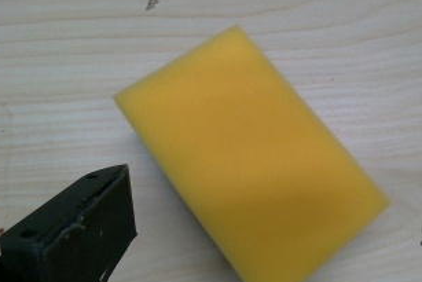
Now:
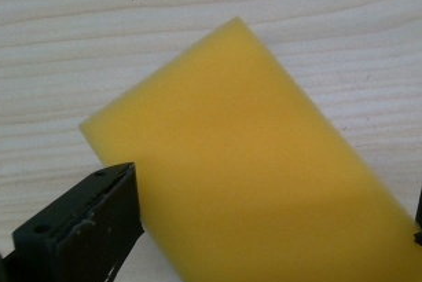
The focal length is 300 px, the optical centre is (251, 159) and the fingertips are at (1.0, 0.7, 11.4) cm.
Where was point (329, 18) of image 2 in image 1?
[303, 34]
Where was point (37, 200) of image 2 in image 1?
[60, 165]
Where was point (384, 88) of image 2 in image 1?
[344, 88]
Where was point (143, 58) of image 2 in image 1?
[154, 56]
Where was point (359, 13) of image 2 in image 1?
[326, 32]
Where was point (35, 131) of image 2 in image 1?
[59, 109]
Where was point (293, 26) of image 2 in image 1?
[275, 39]
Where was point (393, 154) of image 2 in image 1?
[351, 138]
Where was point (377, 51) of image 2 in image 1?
[339, 61]
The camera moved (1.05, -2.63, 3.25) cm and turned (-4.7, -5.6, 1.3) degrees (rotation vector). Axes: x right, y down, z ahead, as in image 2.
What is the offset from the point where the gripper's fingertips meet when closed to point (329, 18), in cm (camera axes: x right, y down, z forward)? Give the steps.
In image 1: (303, 34)
Lens distortion: small
Corrected for the turn = (303, 34) rotated by (4.7, 5.6, -1.3) degrees = (333, -1)
Parallax in y = -1 − 18 = -19 px
Pixels from centre = -1 − 159 = -160 px
Depth = (focal length × move down − pixels from centre × move ahead) / parallax = (300 × (-2.63) − (-160) × 3.25) / (-19) = (-789 − (-520)) / (-19) = -269 / (-19) = 14.2 cm
Right of the camera = (x − centre x) × depth / focal length = (329 − 251) × 14.2 / 300 = 3.7 cm
Down from the camera = (y − centre y) × depth / focal length = (18 − 159) × 14.2 / 300 = -6.7 cm
Offset = (right, down, depth) − fingertips = (3.7, -6.7, 14.2) − (1.0, 0.7, 11.4) = (2.7, -7.4, 2.8) cm
Would closing now pinch that exact spot? no
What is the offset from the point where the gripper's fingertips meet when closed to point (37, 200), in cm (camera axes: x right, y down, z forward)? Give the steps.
In image 1: (60, 165)
Lens distortion: small
Corrected for the turn = (60, 165) rotated by (4.7, 5.6, -1.3) degrees = (99, 144)
Parallax in x = 99 − 37 = 62 px
Pixels from centre = 99 − 251 = -152 px
Depth = (focal length × move right − pixels from centre × move ahead) / parallax = (300 × 1.05 − (-152) × 3.25) / 62 = (315 − (-494)) / 62 = 809 / 62 = 13.0 cm
Right of the camera = (x − centre x) × depth / focal length = (37 − 251) × 13.0 / 300 = -9.3 cm
Down from the camera = (y − centre y) × depth / focal length = (200 − 159) × 13.0 / 300 = 1.8 cm
Offset = (right, down, depth) − fingertips = (-9.3, 1.8, 13.0) − (1.0, 0.7, 11.4) = (-10.3, 1.1, 1.6) cm
Would closing now pinch that exact spot? no
